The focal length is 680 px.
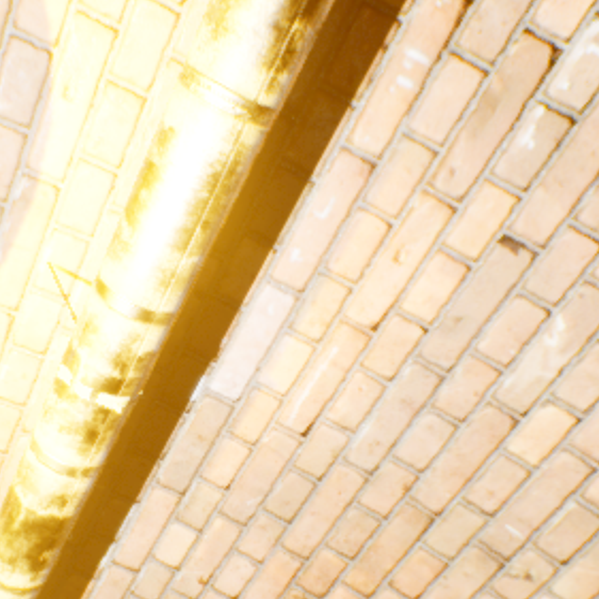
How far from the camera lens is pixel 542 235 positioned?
4.84ft

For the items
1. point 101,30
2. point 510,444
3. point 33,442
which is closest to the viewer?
point 33,442

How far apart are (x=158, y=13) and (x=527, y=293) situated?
904 mm

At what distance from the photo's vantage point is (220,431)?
1.65 metres

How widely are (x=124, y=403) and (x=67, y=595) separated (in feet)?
3.47

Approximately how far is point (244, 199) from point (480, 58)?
1.64 feet

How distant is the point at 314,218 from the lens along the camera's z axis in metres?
1.49

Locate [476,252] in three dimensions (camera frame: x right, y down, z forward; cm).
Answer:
(35, -8, 150)

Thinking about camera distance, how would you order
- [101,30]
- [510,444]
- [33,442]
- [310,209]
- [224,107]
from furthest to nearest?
[510,444] → [310,209] → [101,30] → [33,442] → [224,107]

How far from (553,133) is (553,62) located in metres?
0.12

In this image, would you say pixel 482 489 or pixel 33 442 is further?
pixel 482 489

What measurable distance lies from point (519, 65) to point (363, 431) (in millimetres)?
803

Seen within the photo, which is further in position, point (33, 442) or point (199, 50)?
point (33, 442)

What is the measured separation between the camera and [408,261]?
1.51 metres

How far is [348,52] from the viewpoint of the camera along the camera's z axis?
1386 mm

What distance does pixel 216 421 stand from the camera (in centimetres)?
164

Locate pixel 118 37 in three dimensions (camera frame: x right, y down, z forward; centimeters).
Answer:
(-34, -47, 131)

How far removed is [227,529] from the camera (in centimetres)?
174

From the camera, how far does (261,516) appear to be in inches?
67.9

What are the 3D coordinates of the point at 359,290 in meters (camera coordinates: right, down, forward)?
(0.12, -0.01, 1.54)

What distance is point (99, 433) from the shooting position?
44.2 inches

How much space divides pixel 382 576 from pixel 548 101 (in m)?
1.13

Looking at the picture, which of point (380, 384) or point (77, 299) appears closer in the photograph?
point (77, 299)
